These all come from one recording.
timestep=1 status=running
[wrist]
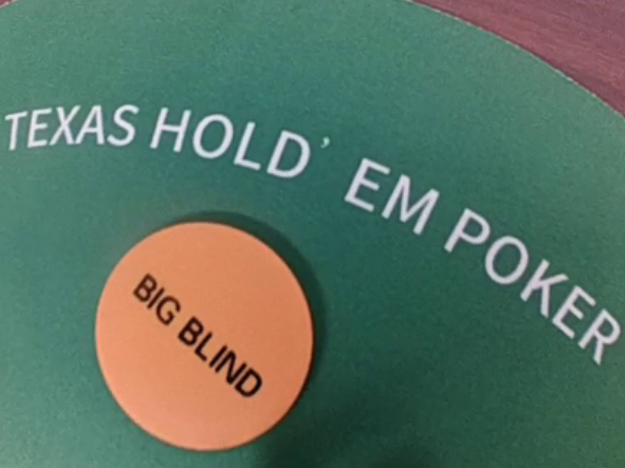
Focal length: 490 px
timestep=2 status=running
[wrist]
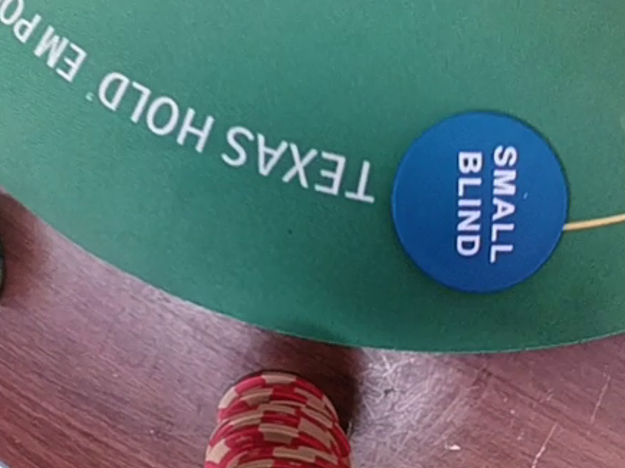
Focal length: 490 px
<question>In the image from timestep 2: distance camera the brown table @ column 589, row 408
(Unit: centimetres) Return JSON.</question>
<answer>{"answer_cm": 13.7}</answer>
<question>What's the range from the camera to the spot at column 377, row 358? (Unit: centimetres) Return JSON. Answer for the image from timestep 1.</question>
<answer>{"answer_cm": 9.9}</answer>
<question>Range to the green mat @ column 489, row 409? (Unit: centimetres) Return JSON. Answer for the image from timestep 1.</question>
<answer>{"answer_cm": 9.5}</answer>
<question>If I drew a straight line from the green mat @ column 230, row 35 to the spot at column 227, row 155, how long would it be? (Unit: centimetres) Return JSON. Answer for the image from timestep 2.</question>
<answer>{"answer_cm": 3.4}</answer>
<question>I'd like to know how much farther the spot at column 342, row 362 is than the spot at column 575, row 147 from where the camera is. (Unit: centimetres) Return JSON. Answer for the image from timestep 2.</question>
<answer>{"answer_cm": 2.2}</answer>
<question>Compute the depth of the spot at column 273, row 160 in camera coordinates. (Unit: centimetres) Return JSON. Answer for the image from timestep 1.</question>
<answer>{"answer_cm": 10.7}</answer>
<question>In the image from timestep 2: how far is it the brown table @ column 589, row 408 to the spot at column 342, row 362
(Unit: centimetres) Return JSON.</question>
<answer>{"answer_cm": 8.6}</answer>
